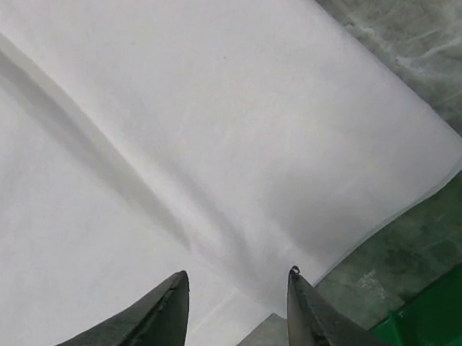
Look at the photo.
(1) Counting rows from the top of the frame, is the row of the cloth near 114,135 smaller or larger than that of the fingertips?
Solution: smaller
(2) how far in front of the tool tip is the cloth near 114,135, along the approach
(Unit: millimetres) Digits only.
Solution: 69
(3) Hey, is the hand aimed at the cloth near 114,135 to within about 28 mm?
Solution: no
